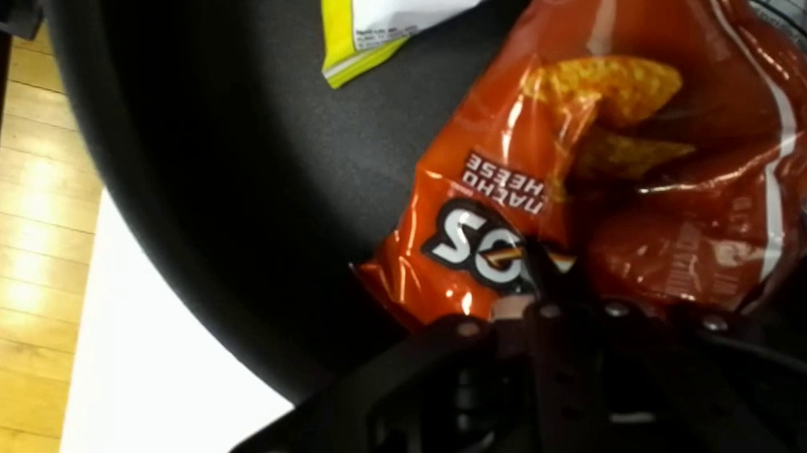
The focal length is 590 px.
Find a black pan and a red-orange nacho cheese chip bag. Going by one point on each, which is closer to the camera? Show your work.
Black pan: at (255, 161), depth ≈ 18.8 cm
Red-orange nacho cheese chip bag: at (633, 142), depth ≈ 14.8 cm
Compare the depths: 14.8 < 18.8
Closer: red-orange nacho cheese chip bag
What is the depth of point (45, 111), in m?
1.022
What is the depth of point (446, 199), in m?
0.158
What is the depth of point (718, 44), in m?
0.139
